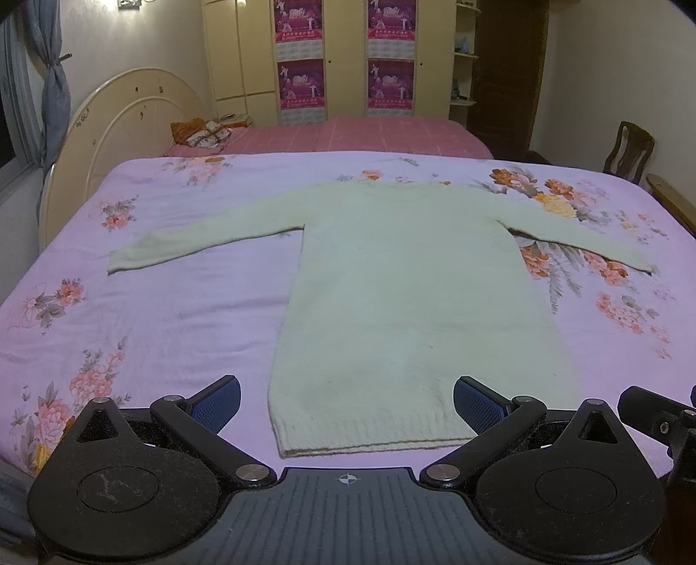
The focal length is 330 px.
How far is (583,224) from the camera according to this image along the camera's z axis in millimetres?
595

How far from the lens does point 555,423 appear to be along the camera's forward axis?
80 millimetres

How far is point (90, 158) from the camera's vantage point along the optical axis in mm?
1019

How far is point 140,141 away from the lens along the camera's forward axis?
1384 millimetres

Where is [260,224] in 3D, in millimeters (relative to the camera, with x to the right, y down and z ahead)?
(-166, -143, 572)

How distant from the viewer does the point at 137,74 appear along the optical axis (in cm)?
118.4

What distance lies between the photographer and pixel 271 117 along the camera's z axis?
2.519m

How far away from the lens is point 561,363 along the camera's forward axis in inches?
13.86

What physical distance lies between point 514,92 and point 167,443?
392.6 cm

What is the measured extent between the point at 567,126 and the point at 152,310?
12.305ft

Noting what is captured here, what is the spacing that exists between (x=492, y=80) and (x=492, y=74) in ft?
0.216

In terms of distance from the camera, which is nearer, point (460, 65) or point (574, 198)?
point (574, 198)

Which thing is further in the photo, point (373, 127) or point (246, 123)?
point (246, 123)

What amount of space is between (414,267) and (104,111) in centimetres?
163.8

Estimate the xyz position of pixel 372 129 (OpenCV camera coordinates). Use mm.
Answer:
(135, -1087, 1847)

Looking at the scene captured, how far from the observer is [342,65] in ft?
7.268
